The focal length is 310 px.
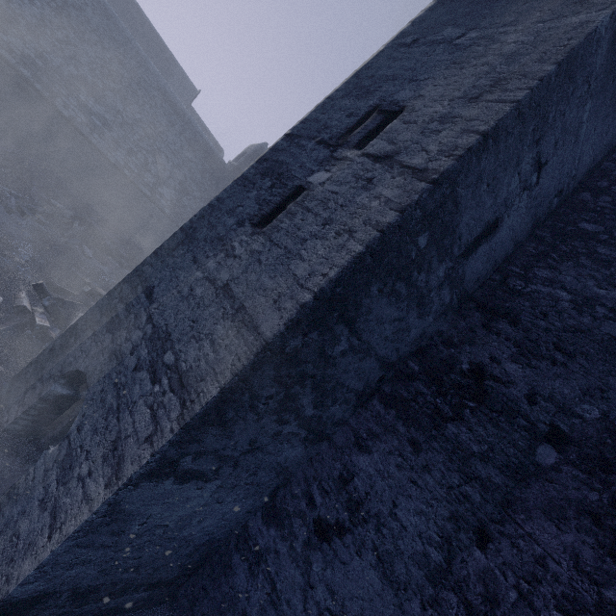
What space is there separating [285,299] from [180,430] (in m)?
1.58

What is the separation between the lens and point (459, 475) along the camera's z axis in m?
3.70

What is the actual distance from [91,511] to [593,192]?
7745 millimetres

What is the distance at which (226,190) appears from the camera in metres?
5.20

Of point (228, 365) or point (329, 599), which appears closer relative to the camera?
point (228, 365)

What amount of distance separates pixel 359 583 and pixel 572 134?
6209mm

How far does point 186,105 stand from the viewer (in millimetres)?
32469

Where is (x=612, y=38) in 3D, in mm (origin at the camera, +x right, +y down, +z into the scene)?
(3431, -3030, 3469)

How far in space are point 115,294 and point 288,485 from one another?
159 inches

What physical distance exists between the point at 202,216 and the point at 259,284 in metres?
2.37

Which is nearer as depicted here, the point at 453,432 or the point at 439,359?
the point at 453,432

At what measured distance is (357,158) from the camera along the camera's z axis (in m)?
3.92

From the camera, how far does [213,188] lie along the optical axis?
2497 centimetres

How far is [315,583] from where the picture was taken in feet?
12.4

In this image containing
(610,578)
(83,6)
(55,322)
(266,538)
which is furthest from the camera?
(83,6)

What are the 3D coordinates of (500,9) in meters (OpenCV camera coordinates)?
(2.69, -4.18, 4.31)

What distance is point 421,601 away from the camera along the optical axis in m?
3.25

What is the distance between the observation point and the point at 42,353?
198 inches

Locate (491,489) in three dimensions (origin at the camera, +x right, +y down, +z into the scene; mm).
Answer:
(2086, 2064, 3504)

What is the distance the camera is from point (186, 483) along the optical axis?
10.9ft

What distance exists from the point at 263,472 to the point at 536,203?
539cm

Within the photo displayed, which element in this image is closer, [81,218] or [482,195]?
[482,195]

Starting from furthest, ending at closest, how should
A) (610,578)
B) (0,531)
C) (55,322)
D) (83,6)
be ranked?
(83,6) > (55,322) > (0,531) > (610,578)
